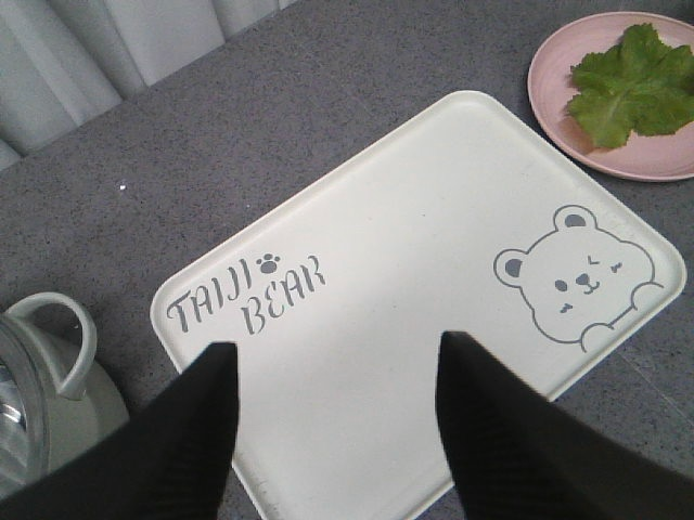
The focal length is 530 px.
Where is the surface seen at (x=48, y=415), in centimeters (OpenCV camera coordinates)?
(-16.0, 10.1, 30.3)

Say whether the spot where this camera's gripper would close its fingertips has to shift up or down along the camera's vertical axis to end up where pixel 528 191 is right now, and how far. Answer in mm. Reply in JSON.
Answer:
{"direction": "up", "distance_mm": 70}

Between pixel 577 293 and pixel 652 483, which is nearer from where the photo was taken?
pixel 652 483

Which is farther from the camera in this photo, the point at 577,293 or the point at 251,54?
the point at 251,54

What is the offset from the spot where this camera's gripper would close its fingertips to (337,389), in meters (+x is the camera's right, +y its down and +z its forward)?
(0.002, 0.090, 0.299)

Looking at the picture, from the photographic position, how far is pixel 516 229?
46.7cm

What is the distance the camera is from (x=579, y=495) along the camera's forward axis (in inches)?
2.43

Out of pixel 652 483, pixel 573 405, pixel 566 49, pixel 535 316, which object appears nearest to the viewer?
pixel 652 483

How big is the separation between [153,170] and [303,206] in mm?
165

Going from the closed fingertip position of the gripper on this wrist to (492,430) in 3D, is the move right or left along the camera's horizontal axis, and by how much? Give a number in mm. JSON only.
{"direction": "right", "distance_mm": 25}

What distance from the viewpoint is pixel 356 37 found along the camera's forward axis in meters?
0.603

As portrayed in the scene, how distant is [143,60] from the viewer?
0.574 metres

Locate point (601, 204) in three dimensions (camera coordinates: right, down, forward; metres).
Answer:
(0.230, -0.028, 0.469)

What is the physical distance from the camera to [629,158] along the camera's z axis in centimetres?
48.6

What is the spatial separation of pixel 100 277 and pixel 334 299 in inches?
8.53

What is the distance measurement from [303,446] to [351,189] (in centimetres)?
22.7

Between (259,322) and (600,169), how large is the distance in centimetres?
32.0

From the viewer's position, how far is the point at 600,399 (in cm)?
40.0

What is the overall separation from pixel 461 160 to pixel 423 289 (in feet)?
0.441

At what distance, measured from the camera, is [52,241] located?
517 millimetres

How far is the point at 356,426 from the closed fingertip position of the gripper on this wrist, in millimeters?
307

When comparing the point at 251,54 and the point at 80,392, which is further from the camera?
the point at 251,54

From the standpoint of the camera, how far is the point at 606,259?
0.446 meters

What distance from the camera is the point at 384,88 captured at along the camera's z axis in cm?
56.2

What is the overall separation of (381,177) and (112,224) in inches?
10.28

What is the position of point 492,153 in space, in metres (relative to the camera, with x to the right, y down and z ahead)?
(0.147, -0.077, 0.504)

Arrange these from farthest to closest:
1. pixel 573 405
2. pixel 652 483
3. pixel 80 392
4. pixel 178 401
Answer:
pixel 573 405 > pixel 80 392 > pixel 178 401 > pixel 652 483
